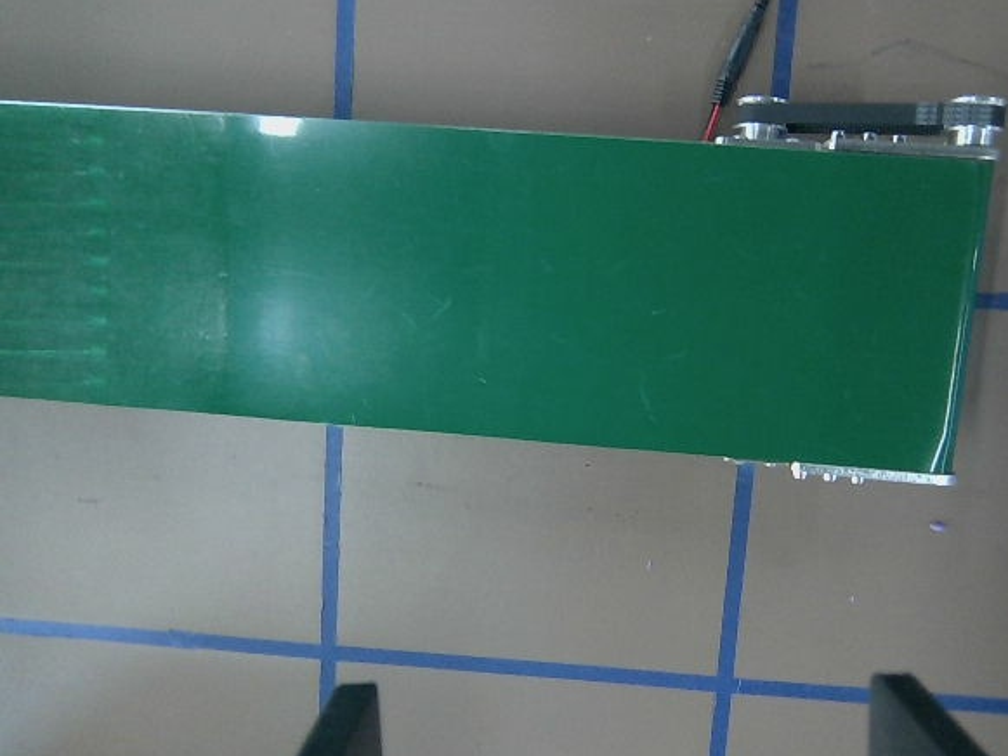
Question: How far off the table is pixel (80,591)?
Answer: approx. 0.000 metres

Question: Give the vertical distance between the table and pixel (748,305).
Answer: approx. 0.066 metres

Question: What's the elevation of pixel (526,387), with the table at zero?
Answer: approx. 0.067 metres

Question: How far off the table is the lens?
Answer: approx. 0.463 metres

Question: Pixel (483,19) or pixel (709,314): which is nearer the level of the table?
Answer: pixel (483,19)

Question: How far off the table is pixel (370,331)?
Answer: approx. 0.065 metres

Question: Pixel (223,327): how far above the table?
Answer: approx. 0.065 metres

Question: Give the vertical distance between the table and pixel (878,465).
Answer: approx. 0.066 metres

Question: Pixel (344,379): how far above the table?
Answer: approx. 0.066 metres

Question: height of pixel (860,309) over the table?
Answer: approx. 0.065 metres

